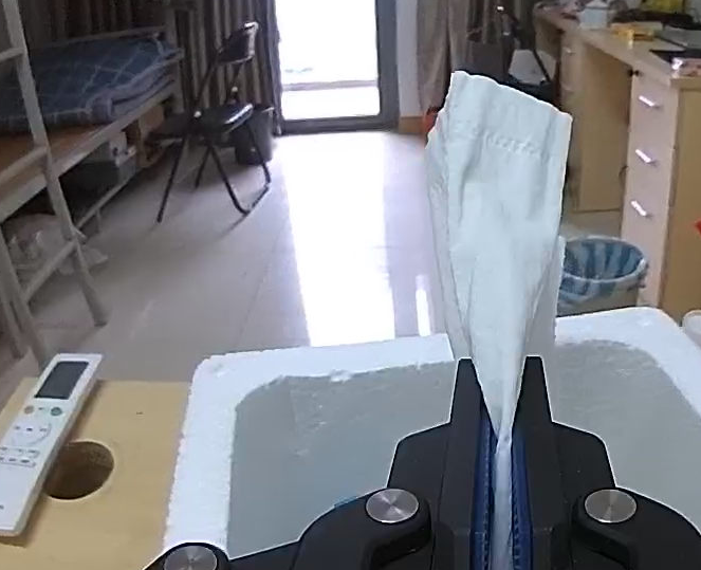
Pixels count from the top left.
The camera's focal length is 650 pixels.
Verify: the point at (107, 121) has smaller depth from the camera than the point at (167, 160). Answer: Yes.
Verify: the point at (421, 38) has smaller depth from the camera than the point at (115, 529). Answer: No.
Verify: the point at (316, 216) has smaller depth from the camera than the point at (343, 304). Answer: No.
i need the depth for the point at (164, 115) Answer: ~3.30 metres.
